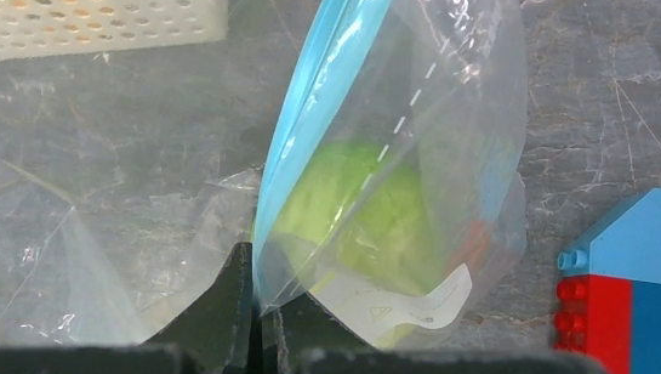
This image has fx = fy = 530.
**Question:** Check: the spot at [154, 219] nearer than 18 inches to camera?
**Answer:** Yes

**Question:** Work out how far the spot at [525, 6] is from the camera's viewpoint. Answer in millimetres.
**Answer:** Around 339 millimetres

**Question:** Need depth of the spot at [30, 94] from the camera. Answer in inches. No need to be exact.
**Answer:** Around 13 inches

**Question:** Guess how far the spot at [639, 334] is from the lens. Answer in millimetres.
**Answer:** Around 265 millimetres

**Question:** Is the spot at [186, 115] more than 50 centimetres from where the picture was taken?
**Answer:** No

